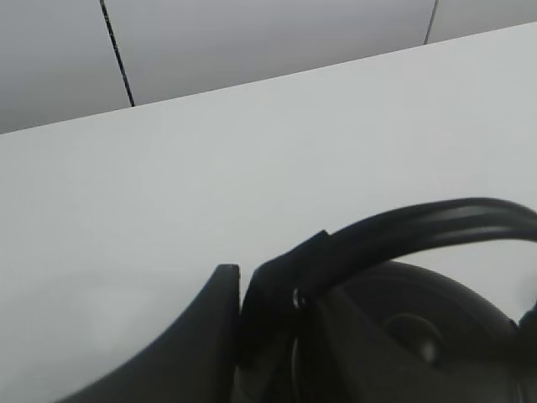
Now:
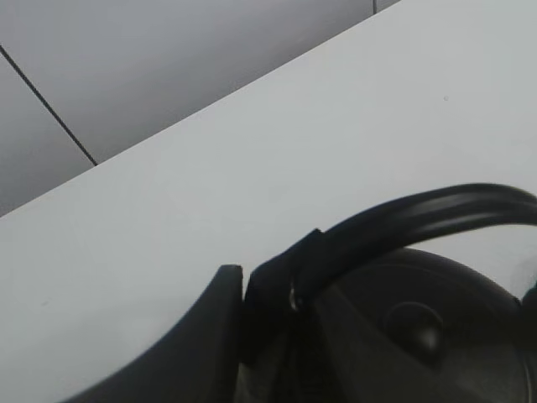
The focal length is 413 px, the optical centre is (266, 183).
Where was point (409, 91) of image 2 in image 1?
[450, 111]
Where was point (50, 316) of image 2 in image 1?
[71, 219]
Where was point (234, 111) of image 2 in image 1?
[282, 89]
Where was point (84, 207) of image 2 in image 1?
[120, 135]
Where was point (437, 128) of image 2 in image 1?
[471, 147]
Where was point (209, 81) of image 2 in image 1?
[261, 59]
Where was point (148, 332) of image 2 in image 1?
[167, 253]
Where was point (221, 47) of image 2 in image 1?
[282, 30]
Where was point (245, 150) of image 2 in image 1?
[287, 124]
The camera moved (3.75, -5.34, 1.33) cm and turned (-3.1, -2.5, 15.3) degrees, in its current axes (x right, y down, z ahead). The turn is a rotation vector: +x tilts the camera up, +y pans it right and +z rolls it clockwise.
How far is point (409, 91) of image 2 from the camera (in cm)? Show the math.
Same point in image 1: (450, 111)
Lens distortion: small
Corrected for the turn = (450, 111) rotated by (3.1, 2.5, -15.3) degrees = (445, 36)
Disparity in y = 36 − 91 = -55 px
Pixels from centre = 36 − 183 = -147 px
Depth = (focal length × move down − pixels from centre × move ahead) / disparity = (413 × (-5.34) − (-147) × 1.33) / (-55) = (-2205.42 − (-195.51)) / (-55) = -2009.91 / (-55) = 36.5 cm
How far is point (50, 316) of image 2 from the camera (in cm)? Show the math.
Same point in image 1: (71, 219)
Lens distortion: small
Corrected for the turn = (71, 219) rotated by (3.1, 2.5, -15.3) degrees = (107, 243)
Disparity in y = 243 − 316 = -73 px
Pixels from centre = 243 − 183 = 60 px
Depth = (focal length × move down − pixels from centre × move ahead) / disparity = (413 × (-5.34) − 60 × 1.33) / (-73) = (-2205.42 − 79.8) / (-73) = -2285.22 / (-73) = 31.3 cm
